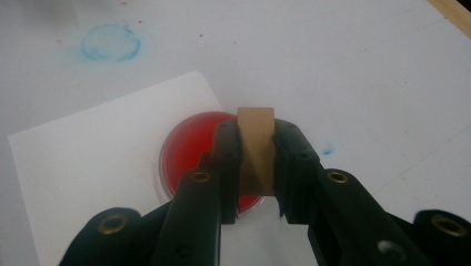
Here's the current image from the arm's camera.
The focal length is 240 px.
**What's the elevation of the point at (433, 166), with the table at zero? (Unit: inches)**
0.0

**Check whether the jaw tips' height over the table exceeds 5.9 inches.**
no

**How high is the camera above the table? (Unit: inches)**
6.8

